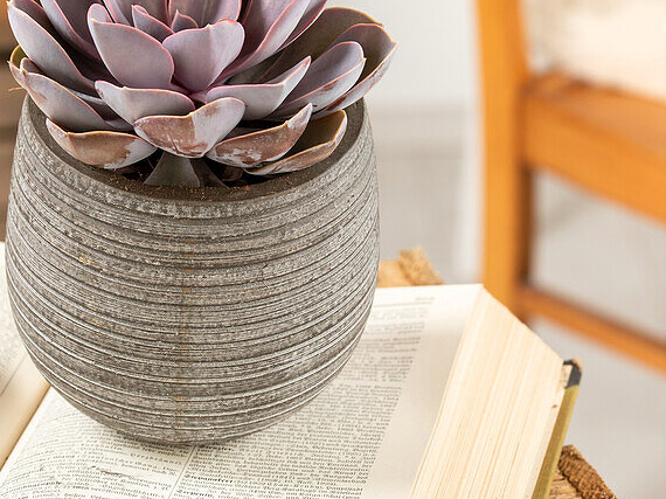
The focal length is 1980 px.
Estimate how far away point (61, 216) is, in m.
0.748
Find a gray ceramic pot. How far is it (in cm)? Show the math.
Location: (189, 286)
Edges: (9, 286), (374, 283)
Size in pixels = √((374 − 9)² + (286 − 283)²) = 365 px
True size ≈ 13.9 cm
Depth = focal length × true size / size in pixels = 1980 × 13.9 / 365 = 75.4 cm
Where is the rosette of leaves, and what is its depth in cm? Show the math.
Location: (192, 49)
Edges: (14, 30), (384, 69)
Size in pixels = √((384 − 14)² + (69 − 30)²) = 372 px
True size ≈ 13.9 cm
Depth = focal length × true size / size in pixels = 1980 × 13.9 / 372 = 74.0 cm
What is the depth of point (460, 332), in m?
0.861
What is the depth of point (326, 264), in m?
0.760
